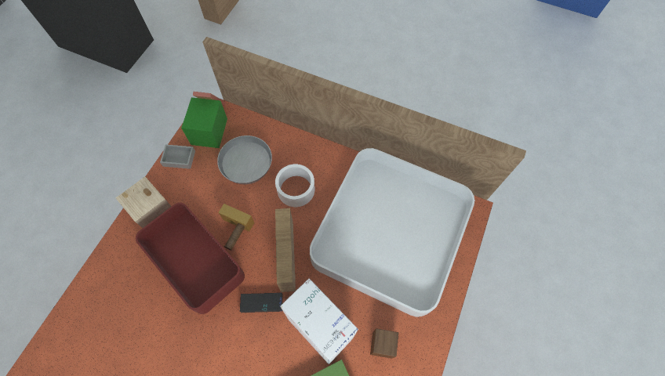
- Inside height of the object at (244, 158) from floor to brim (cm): 2
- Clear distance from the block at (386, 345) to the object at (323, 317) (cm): 4
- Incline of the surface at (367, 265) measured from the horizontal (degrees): 0
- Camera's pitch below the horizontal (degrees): 65
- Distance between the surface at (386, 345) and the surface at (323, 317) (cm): 18
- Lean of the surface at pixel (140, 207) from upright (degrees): 90
